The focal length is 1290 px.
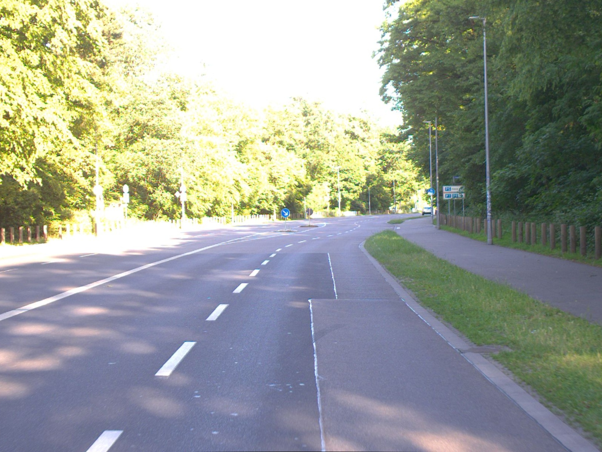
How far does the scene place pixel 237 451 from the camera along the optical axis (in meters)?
8.38

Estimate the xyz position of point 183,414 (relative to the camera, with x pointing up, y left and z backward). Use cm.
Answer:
(-141, 89, -972)

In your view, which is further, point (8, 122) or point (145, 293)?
point (8, 122)

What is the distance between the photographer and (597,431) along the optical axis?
9095 mm

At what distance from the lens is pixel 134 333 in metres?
16.0

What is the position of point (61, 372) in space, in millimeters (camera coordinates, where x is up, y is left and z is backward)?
(-1376, 2269, -12225)

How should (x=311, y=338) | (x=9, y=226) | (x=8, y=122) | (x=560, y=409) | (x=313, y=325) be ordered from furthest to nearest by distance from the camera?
(x=9, y=226) → (x=8, y=122) → (x=313, y=325) → (x=311, y=338) → (x=560, y=409)

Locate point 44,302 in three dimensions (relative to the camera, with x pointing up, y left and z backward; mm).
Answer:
(-1262, 4254, -21409)

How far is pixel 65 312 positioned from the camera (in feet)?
64.1

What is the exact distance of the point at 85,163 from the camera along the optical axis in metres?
74.3

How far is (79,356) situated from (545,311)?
25.8 feet

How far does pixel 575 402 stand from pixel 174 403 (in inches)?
126

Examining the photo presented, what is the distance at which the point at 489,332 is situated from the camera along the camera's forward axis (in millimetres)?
15968

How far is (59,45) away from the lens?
53.5 m

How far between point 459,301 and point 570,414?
11.0m

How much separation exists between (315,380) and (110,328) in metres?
5.67

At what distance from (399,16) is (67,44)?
1024 inches

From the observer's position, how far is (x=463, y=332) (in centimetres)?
1666

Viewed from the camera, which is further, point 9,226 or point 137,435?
point 9,226

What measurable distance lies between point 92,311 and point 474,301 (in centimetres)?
594

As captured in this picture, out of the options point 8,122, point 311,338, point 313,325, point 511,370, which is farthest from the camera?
point 8,122

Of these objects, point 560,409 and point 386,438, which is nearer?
point 386,438

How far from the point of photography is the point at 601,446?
861cm
